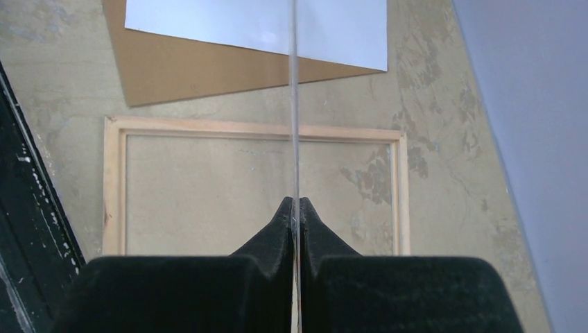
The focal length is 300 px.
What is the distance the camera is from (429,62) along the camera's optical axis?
21.53 inches

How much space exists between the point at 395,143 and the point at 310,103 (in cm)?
16.0

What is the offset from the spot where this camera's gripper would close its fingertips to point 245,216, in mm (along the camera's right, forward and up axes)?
(-76, 278, -48)

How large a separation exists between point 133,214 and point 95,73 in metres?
0.18

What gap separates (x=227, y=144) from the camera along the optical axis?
42.3 centimetres

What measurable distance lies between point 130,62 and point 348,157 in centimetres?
33.5

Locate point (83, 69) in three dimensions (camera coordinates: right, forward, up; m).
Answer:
(-0.269, 0.370, 0.126)

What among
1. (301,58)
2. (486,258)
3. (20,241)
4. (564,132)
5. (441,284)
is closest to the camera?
(441,284)

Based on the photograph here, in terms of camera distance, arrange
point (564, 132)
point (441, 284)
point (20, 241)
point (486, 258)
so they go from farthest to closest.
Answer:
point (486, 258) > point (564, 132) > point (20, 241) > point (441, 284)

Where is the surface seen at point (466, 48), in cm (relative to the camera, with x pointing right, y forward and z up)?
(32.4, 57.9, 23.8)

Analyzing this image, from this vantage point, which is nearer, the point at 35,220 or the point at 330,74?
the point at 35,220

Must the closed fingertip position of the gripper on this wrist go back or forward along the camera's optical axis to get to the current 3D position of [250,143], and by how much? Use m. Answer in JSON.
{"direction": "forward", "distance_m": 0.284}

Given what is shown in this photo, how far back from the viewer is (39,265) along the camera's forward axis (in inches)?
13.52

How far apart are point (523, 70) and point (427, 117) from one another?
0.614 feet

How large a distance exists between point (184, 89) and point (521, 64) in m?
0.57

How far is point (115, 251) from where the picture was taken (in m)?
0.36

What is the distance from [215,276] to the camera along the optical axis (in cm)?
3.3

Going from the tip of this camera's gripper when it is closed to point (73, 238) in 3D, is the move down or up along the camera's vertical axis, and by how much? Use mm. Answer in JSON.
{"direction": "down", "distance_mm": 66}

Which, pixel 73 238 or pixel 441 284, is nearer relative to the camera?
pixel 441 284

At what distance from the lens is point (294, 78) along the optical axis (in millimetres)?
457

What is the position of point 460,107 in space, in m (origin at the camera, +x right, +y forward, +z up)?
(0.304, 0.567, 0.122)

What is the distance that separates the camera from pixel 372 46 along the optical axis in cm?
50.4

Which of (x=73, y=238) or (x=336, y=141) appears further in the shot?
(x=336, y=141)

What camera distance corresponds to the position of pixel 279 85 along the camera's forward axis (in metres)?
0.45

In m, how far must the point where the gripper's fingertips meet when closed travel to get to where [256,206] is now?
0.29

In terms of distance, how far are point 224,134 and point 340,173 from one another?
187mm

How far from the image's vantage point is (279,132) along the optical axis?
0.45 metres
